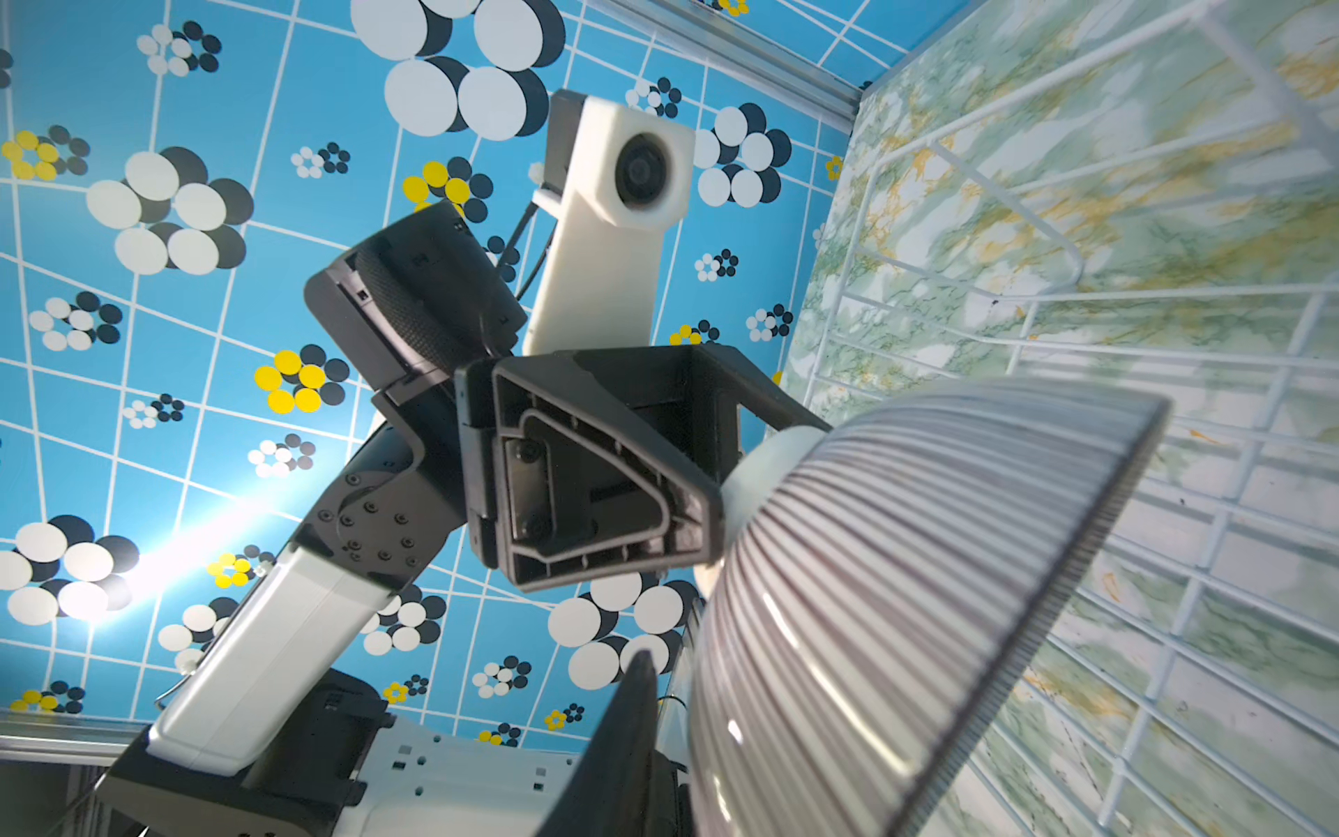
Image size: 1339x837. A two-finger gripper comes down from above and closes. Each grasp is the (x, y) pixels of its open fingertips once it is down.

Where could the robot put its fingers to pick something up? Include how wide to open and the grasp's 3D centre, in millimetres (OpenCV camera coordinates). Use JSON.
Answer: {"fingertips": [[943, 187], [1001, 114]], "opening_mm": 45, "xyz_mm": [157, -143, 282]}

